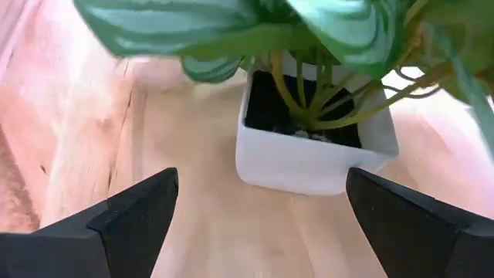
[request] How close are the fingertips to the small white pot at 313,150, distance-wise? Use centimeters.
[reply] Roughly 2.7 cm
